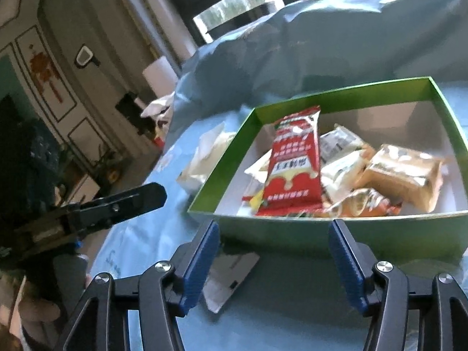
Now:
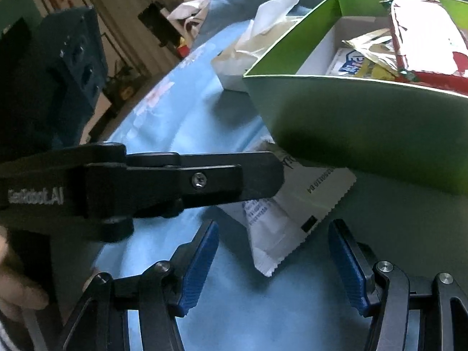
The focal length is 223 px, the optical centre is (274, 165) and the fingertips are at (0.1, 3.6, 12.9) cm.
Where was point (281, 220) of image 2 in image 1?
[217, 284]
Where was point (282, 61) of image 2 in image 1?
[213, 192]
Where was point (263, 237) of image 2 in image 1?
[210, 293]
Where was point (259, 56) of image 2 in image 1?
[202, 182]
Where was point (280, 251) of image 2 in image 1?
[221, 299]
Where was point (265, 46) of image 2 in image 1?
[206, 172]
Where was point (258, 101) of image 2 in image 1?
[200, 221]
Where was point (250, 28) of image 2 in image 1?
[197, 153]
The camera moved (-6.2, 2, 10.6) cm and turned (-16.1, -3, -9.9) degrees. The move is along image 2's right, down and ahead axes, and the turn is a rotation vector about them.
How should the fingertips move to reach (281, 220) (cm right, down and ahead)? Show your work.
Match in image 1: (217, 284)
Lens distortion: too large to triangulate
Estimated depth ~ 11.4 cm
Right of the camera = (x - centre x) * depth / focal length = (281 - 274) * 11.4 / 223 = 0.4 cm
Down from the camera = (y - centre y) * depth / focal length = (220 - 165) * 11.4 / 223 = 2.8 cm
From the fingertips = (right, down, depth) - fingertips = (0.4, 2.8, 11.4) - (0.1, 3.6, 12.9) = (0.3, -0.8, -1.5) cm
Is that point where the fingertips would close? maybe
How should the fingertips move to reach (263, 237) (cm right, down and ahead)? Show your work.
Match in image 1: (210, 293)
Lens distortion: too large to triangulate
Estimated depth ~ 11.0 cm
Right of the camera ~ -0.5 cm
Down from the camera ~ 3.7 cm
From the fingertips = (right, down, depth) - fingertips = (-0.5, 3.7, 11.0) - (0.1, 3.6, 12.9) = (-0.6, 0.1, -1.9) cm
Is that point where the fingertips would close? yes
